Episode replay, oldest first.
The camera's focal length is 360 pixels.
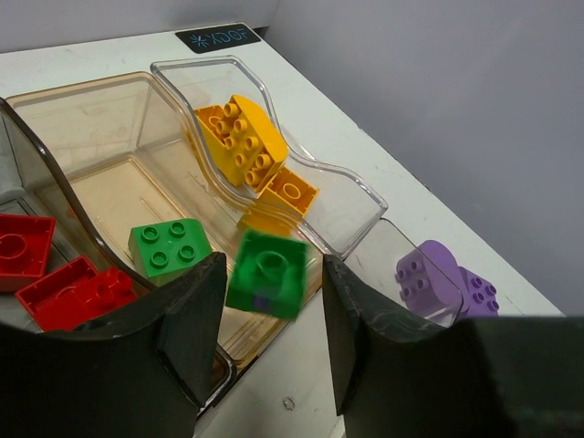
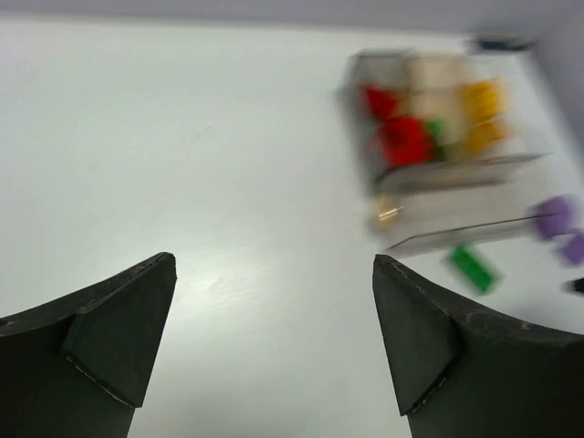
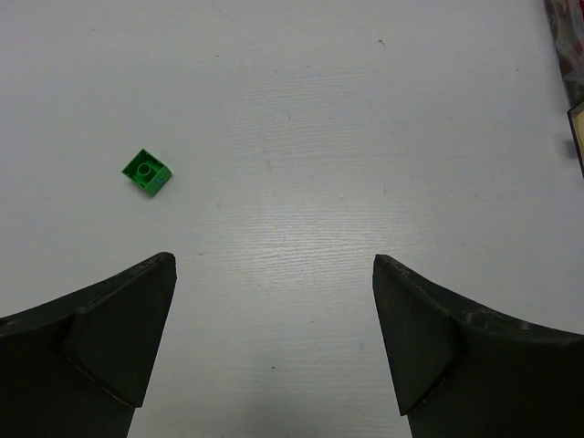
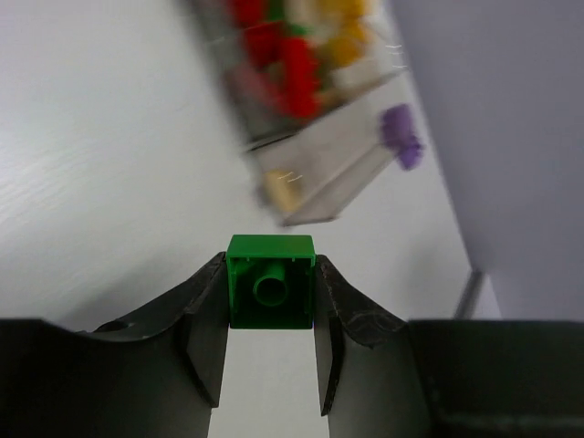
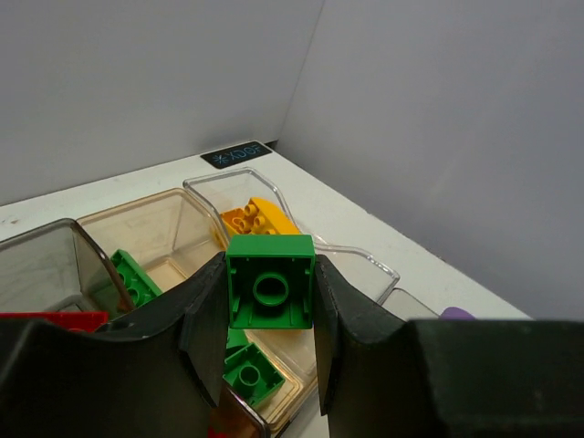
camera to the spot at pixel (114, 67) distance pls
Approximately 29.2 cm.

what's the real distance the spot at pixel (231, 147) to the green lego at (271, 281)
Just about 36.6 cm.

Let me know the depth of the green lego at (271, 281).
Its depth is about 14.0 cm.

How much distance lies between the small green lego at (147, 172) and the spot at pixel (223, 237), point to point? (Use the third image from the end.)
It's about 10.4 cm.

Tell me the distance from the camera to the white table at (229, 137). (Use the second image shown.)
Maybe 42.6 cm.

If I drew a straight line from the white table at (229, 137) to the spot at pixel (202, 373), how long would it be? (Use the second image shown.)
About 26.0 cm.

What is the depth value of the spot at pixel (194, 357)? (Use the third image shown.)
I'd say 32.4 cm.

